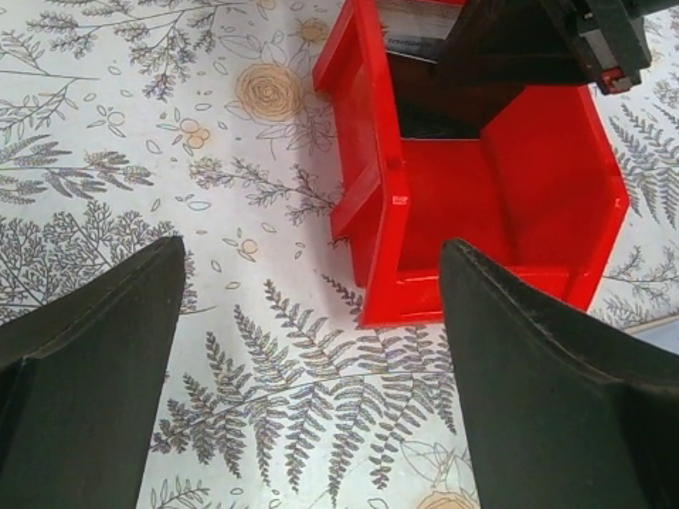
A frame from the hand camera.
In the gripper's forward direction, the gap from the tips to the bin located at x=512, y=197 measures thirteen centimetres.
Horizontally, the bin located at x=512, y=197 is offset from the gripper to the right.
